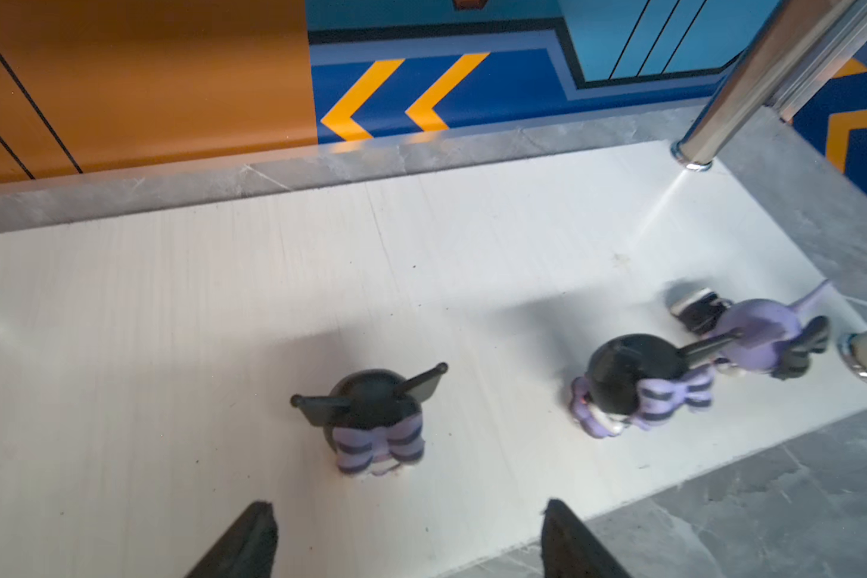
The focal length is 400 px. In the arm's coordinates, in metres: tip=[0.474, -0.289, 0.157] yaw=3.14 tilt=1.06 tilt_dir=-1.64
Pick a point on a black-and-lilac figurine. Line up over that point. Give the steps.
Black-and-lilac figurine: at (368, 418)
Spot straight below the gripper: (381, 549)
Gap right in the picture: about -0.009 m
Gap up in the picture: about 0.032 m
Picture right, in the arm's axes = (cos(yaw), sin(yaw)) = (cos(3.14), sin(3.14)) = (-1.000, 0.002)
Picture up, in the arm's axes = (-sin(yaw), cos(yaw)) = (-0.002, -1.000)
Move = gap right * picture right + gap up * picture up = -0.009 * (-1.000, 0.002) + 0.032 * (-0.002, -1.000) = (0.009, -0.032) m
Goal = tip + move = (0.474, -0.289) + (0.009, -0.032) = (0.483, -0.321) m
Length of the move = sqrt(0.009^2 + (-0.032)^2) = 0.033 m
Lined up before moving (within 0.02 m)? 0.033 >= 0.02, so no
